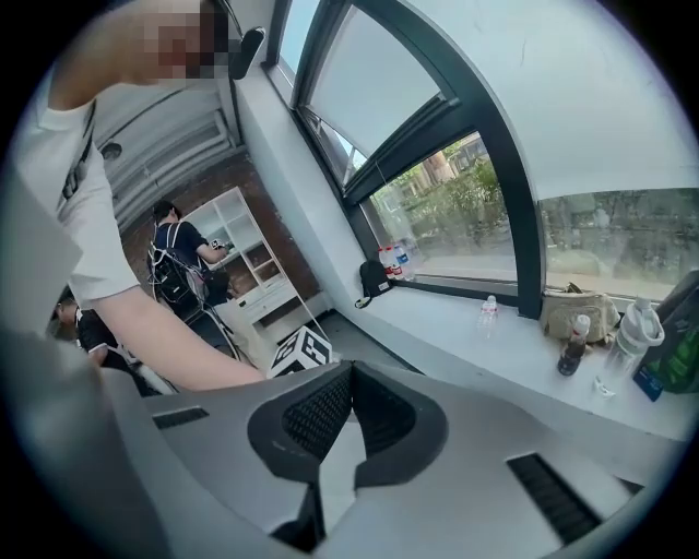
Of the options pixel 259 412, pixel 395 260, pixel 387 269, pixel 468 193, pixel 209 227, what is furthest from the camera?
pixel 209 227

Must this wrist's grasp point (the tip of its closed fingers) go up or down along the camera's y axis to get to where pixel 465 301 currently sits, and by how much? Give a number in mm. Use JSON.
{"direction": "down", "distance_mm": 47}

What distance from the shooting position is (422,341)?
59.9cm

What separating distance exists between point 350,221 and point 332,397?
111.0 centimetres

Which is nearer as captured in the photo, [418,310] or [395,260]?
[418,310]

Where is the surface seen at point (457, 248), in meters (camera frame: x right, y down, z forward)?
(0.502, -0.149, 0.710)

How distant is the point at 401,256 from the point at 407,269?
98 millimetres

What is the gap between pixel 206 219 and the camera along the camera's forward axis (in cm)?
141.2

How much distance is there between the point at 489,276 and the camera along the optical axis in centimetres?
60.0

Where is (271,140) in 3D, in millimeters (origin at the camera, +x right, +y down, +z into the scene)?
(-535, -917, 830)

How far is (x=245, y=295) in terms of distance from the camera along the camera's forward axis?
1.767 metres

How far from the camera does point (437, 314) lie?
2.200 ft

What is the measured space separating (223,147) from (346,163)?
1.684m

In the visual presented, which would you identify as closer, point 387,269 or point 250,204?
point 387,269

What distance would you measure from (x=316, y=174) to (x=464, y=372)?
4.293 feet

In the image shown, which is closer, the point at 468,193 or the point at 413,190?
the point at 468,193

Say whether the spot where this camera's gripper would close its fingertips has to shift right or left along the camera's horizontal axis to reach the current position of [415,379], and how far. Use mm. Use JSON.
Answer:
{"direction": "right", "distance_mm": 38}

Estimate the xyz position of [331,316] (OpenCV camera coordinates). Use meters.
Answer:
(-0.278, 0.485, 2.125)

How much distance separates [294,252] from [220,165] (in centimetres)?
156.8

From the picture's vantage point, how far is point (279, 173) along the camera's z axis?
3.174 feet

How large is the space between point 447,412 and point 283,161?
126.0 cm

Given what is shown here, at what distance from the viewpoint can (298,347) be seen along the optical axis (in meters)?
0.189

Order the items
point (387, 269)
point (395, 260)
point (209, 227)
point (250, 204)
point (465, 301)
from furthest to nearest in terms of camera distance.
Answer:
1. point (250, 204)
2. point (209, 227)
3. point (387, 269)
4. point (395, 260)
5. point (465, 301)

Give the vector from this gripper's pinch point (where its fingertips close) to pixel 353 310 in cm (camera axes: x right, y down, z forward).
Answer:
(1.3, 19.3, 116.6)

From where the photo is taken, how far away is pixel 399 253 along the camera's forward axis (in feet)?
3.102

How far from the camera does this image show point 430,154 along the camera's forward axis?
0.477 meters

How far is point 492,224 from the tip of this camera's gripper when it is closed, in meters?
0.724
